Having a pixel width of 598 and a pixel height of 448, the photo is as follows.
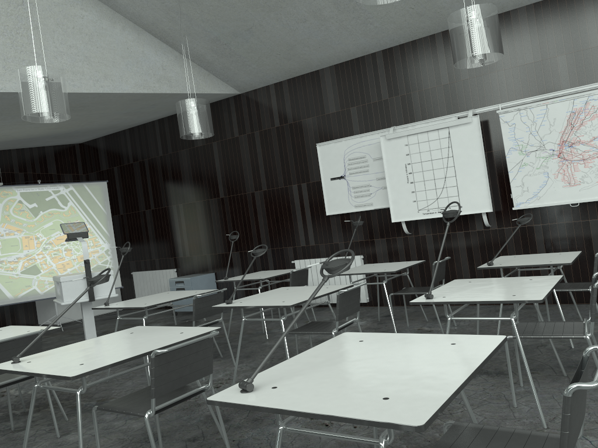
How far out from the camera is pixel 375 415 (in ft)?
4.31

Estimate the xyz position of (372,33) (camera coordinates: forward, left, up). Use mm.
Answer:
(6261, -886, 2305)

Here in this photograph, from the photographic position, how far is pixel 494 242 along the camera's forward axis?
5911mm

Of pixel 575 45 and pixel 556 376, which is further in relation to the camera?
pixel 575 45

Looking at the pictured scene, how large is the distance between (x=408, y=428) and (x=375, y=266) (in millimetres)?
4186

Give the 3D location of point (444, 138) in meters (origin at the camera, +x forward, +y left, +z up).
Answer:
(5.94, -1.67, 0.98)

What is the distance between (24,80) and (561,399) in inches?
170

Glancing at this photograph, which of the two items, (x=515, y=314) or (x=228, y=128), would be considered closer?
(x=515, y=314)

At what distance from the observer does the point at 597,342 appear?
401 centimetres

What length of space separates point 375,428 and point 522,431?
0.70 meters

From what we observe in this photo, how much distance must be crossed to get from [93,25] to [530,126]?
491cm

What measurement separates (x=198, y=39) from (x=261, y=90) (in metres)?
1.33

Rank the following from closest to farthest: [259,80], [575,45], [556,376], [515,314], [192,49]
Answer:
[515,314]
[556,376]
[575,45]
[192,49]
[259,80]

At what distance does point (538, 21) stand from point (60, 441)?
5891 millimetres

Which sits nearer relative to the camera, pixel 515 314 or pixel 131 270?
pixel 515 314

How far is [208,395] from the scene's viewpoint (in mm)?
3819

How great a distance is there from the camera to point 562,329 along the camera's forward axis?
2.92 metres

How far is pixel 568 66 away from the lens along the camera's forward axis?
543 centimetres

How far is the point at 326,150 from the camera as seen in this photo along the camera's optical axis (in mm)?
7002

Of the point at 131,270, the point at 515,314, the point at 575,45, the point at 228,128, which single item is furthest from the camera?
the point at 131,270

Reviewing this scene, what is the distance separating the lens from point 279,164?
295 inches

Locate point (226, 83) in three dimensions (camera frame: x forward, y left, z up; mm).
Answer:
(7542, 1050, 2054)

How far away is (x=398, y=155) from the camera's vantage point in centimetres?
625
